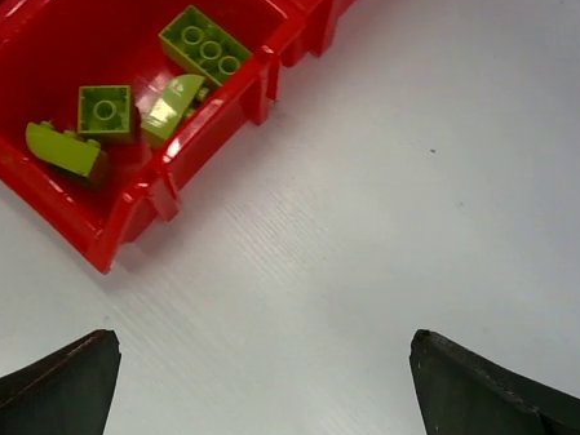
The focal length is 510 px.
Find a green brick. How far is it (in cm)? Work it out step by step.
Location: (193, 40)
Edge pixels: (186, 69), (219, 27)
Size in pixels = √((219 − 186)² + (69 − 27)²) = 53 px
True size ≈ 3.5 cm
Distance = focal length × true size / size in pixels = 510 × 3.5 / 53 = 33.7 cm
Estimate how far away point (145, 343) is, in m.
0.317
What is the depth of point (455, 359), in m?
0.115
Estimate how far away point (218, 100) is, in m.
0.265
